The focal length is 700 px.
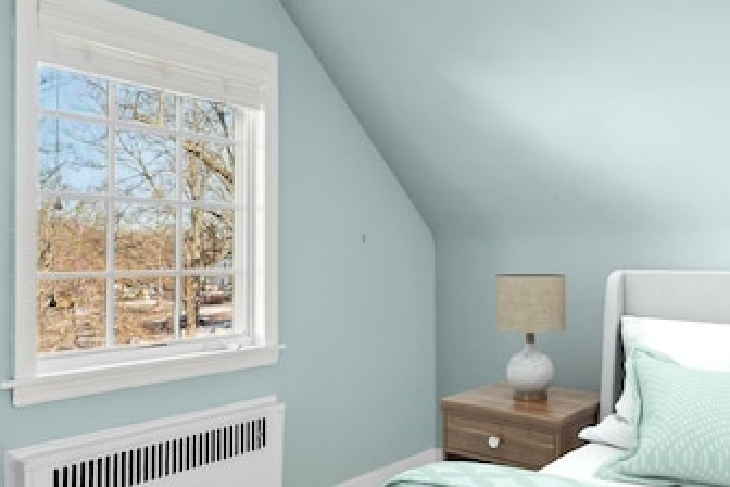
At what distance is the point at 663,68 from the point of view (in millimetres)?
2317

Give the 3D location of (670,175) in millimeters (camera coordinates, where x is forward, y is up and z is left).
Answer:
(2632, 268, -1197)

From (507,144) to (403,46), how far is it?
1.96 ft

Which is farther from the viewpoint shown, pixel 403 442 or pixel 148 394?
pixel 403 442

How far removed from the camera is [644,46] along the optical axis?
2290mm

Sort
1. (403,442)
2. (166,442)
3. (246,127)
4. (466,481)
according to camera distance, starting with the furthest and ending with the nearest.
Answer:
(403,442), (246,127), (166,442), (466,481)

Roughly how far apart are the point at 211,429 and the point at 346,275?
96 cm

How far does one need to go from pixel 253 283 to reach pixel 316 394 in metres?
0.58

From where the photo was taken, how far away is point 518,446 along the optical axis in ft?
8.65

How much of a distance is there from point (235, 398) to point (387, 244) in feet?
3.57

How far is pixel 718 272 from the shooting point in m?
2.58

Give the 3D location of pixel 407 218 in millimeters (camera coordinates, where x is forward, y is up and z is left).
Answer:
(3592, 126, -227)

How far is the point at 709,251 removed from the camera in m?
2.70

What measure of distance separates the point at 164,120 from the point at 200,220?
40cm

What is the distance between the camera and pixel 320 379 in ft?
10.3

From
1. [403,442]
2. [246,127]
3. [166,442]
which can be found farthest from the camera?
[403,442]

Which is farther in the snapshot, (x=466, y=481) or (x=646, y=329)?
(x=646, y=329)

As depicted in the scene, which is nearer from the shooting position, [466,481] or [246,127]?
[466,481]

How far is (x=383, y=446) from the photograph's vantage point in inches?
136

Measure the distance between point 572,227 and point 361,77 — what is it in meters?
1.16

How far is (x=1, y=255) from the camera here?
2.23 metres

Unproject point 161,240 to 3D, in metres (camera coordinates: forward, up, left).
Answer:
(2.74, 0.01, 0.75)

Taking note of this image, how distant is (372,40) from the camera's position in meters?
2.92
